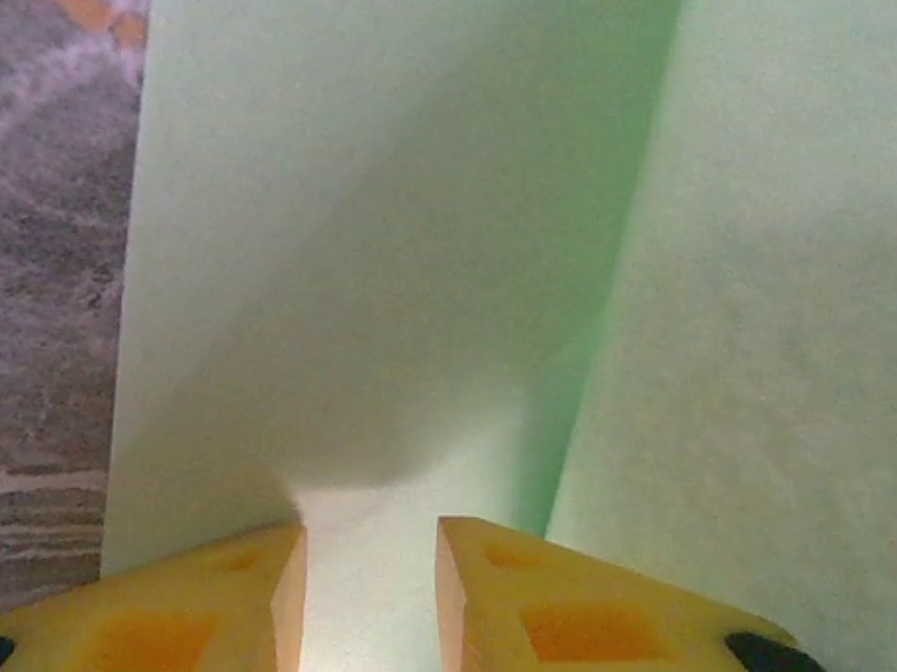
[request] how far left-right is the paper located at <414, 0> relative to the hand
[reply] Right 4 mm.
